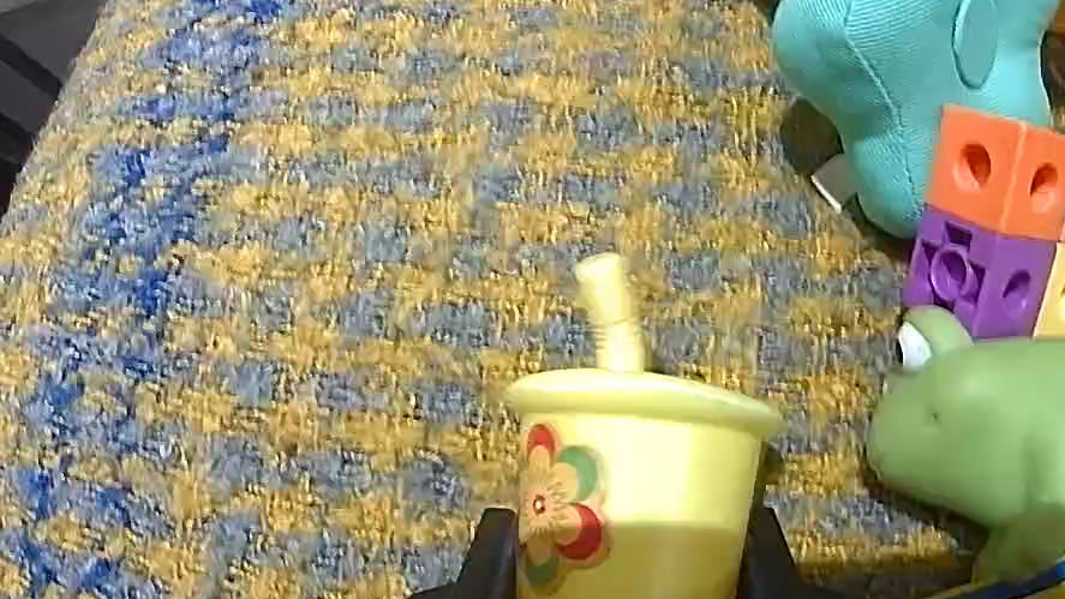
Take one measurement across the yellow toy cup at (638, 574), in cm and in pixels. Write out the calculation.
True span: about 3.2 cm
Opposite edges: (518, 548), (734, 596)
Apparent span = sqrt((734 - 518)^2 + (596 - 548)^2) = 221 px
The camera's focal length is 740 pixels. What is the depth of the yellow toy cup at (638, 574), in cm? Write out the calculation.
Distance = focal length * true span / apparent span = 740 * 3.2 / 221 = 10.7 cm
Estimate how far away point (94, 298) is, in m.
0.14
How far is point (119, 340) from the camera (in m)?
0.13
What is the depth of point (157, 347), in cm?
13.3
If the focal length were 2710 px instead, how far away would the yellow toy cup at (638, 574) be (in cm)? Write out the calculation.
Distance = focal length * true span / apparent span = 2710 * 3.2 / 221 = 39.2 cm
